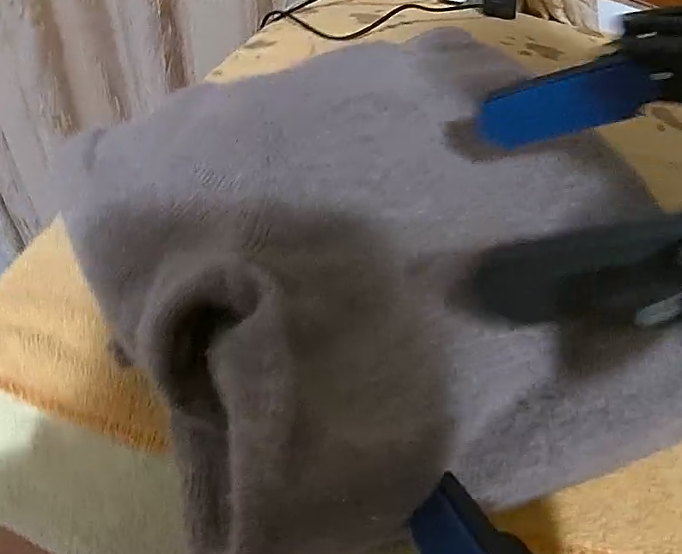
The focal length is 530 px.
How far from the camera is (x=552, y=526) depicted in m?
0.137

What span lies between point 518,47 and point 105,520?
51.0cm

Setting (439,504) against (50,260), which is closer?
(439,504)

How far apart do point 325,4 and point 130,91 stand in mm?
315

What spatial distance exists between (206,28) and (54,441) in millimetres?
568

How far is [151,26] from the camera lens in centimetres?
58.8

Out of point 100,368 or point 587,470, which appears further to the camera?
point 100,368

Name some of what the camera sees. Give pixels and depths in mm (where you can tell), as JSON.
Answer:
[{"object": "grey fuzzy garment", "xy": [340, 225]}, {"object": "dark open cuff", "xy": [211, 328]}, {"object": "orange towel", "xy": [39, 328], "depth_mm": 181}]

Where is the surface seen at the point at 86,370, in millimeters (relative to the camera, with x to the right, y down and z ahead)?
(-89, 33, 168)

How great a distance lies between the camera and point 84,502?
0.435 feet

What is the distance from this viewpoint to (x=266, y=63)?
395 millimetres

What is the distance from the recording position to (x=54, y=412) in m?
0.154

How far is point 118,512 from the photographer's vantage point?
5.20 inches

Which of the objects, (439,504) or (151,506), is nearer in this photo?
(439,504)

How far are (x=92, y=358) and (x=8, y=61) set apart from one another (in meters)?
0.653

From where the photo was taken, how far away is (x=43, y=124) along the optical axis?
0.671m

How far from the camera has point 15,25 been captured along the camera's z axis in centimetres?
56.1

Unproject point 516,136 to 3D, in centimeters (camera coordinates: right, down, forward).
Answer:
(6.2, -4.7, 16.9)
